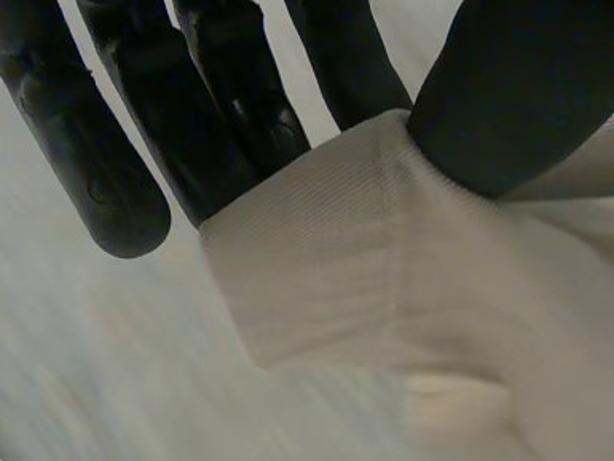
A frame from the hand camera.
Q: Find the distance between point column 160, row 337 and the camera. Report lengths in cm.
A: Approximately 63.2 centimetres
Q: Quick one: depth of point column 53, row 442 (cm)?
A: Approximately 62.5 centimetres
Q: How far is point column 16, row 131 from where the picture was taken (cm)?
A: Approximately 67.7 centimetres
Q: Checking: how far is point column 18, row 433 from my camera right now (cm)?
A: Approximately 63.0 centimetres
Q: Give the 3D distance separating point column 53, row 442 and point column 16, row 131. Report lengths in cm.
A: Approximately 33.4 centimetres
